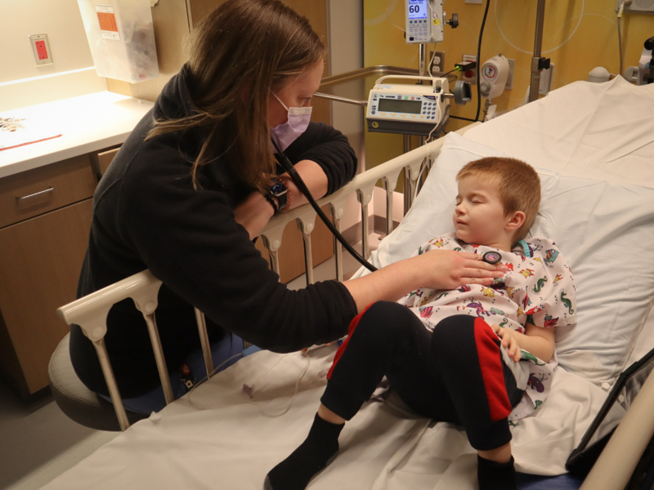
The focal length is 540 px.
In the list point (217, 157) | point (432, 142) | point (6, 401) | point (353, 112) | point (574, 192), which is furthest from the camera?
point (353, 112)

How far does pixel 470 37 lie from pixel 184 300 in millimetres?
1743

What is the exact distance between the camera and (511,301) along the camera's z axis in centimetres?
116

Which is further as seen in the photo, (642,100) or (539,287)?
(642,100)

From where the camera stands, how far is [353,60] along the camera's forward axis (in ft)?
8.84

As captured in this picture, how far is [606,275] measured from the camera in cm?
126

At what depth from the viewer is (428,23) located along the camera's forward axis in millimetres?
1782

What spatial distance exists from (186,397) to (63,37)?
1.77m

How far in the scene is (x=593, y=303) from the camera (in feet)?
4.05

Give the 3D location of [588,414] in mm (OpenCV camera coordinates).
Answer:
(517, 336, 1067)

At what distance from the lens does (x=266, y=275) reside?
956mm

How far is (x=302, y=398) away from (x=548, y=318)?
557 millimetres

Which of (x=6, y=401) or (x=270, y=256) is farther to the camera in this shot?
(x=6, y=401)

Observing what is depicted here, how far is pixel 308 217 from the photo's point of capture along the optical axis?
52.0 inches

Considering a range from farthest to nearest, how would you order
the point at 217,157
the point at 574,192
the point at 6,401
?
1. the point at 6,401
2. the point at 574,192
3. the point at 217,157

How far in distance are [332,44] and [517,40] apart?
84 cm

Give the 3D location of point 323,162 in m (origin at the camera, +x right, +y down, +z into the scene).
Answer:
(-0.01, -0.19, 1.27)

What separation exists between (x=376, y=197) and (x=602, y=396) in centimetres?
189

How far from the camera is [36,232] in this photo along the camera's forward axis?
178 cm

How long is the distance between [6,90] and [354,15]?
1527mm

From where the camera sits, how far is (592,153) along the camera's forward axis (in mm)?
1520

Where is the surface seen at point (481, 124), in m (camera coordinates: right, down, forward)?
(0.48, -0.38, 1.69)
